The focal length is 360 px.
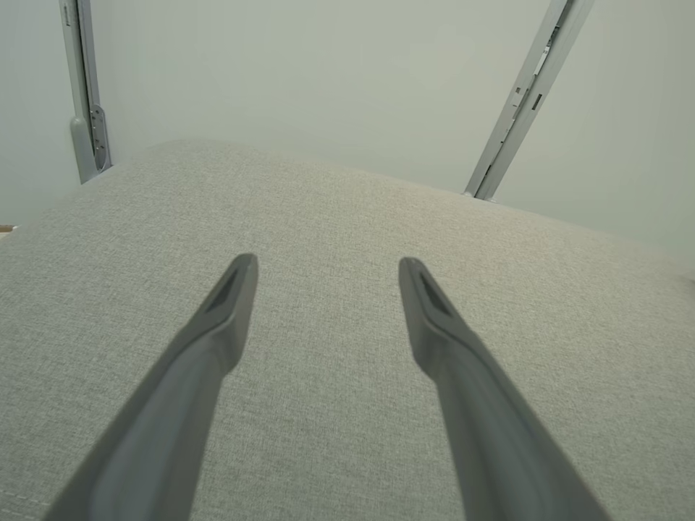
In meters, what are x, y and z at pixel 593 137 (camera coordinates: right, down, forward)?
(0.566, -0.286, 0.837)

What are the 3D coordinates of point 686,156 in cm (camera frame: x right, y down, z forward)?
(79.0, -24.2, 84.3)

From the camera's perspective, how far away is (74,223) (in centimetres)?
29.6

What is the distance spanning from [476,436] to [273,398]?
0.176 meters

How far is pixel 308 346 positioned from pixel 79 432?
14.1 cm

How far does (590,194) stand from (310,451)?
984 mm

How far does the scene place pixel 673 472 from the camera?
0.249 meters

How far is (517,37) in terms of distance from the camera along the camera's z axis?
2.410ft

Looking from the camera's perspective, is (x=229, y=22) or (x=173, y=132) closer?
(x=229, y=22)

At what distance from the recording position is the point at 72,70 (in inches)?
26.19

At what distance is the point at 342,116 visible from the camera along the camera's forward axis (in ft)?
2.733

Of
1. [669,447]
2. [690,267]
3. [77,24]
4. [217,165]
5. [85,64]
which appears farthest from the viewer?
[85,64]

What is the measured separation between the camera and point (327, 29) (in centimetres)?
73.4

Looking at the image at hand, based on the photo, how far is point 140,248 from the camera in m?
0.283

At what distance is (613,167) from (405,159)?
493 millimetres

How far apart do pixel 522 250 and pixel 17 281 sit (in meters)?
0.485

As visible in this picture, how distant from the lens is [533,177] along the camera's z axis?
0.901 m

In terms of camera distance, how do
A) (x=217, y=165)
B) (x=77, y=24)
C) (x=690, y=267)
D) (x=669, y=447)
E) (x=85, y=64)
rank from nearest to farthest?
(x=669, y=447) < (x=217, y=165) < (x=690, y=267) < (x=77, y=24) < (x=85, y=64)

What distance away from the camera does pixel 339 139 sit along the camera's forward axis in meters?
0.864

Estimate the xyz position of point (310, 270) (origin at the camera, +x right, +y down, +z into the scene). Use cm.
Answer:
(-3.2, 0.9, 30.6)

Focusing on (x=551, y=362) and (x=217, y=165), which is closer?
(x=551, y=362)

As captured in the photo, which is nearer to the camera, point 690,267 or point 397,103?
point 690,267

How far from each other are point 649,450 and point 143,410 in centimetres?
33.3
